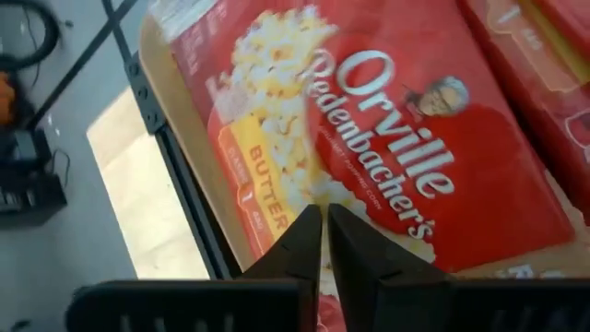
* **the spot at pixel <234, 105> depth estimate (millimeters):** 125
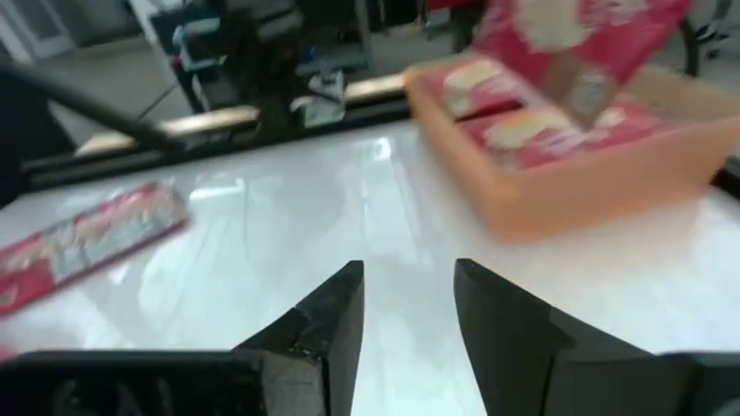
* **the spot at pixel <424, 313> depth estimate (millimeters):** 236
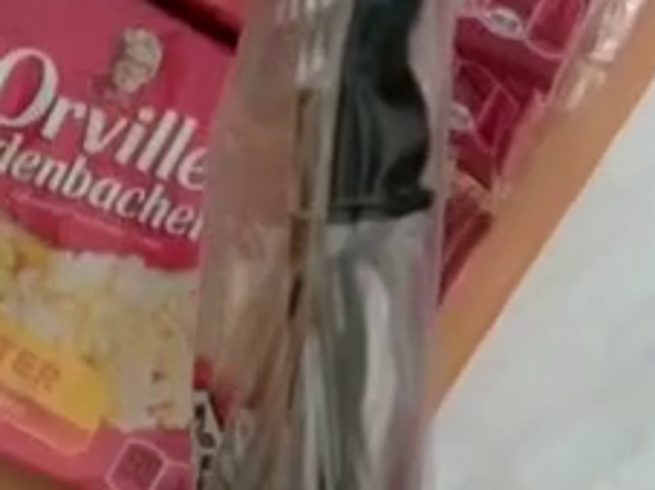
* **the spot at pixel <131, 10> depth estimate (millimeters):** 190
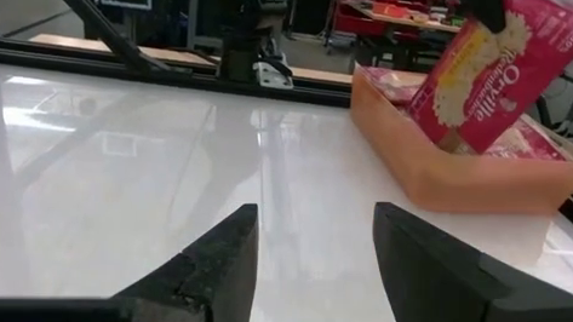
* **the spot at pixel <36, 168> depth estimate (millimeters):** 334
